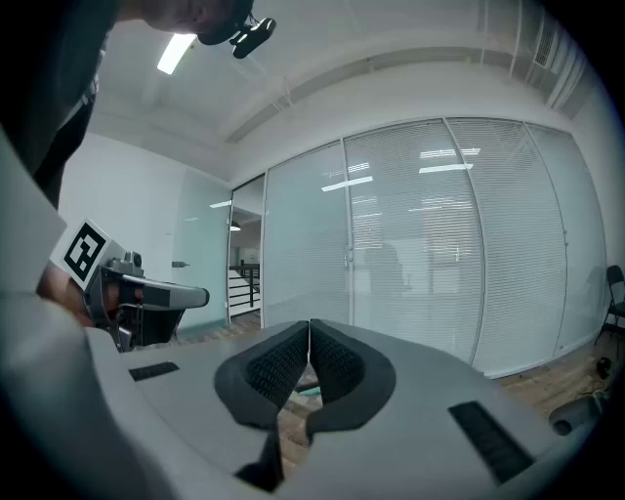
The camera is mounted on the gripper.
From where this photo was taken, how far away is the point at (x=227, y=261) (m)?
2.419 m
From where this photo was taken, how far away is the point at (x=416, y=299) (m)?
1.048 m
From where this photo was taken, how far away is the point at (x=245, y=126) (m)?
2.292 m
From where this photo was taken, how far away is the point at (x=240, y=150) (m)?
2.560 m
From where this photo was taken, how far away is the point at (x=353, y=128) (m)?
1.439 m
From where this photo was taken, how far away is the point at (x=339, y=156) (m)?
1.499 m
